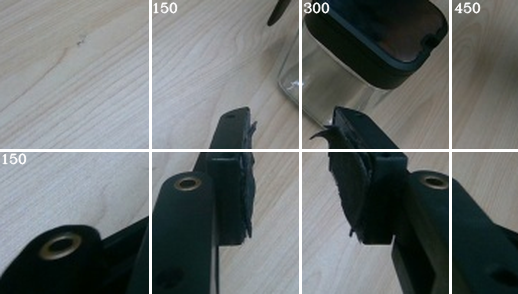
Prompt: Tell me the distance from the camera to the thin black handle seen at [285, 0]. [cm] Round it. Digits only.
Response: 22

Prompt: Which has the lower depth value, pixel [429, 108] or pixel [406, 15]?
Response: pixel [406, 15]

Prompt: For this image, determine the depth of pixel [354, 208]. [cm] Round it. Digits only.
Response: 9

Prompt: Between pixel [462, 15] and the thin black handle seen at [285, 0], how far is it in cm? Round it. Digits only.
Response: 27

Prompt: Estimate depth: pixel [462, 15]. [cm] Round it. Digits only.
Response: 35

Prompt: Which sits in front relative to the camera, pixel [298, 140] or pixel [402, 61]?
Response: pixel [402, 61]

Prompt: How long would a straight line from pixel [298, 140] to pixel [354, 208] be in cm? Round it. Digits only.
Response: 15

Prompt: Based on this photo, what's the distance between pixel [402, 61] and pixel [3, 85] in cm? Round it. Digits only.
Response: 24

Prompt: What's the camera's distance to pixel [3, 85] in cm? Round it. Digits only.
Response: 20

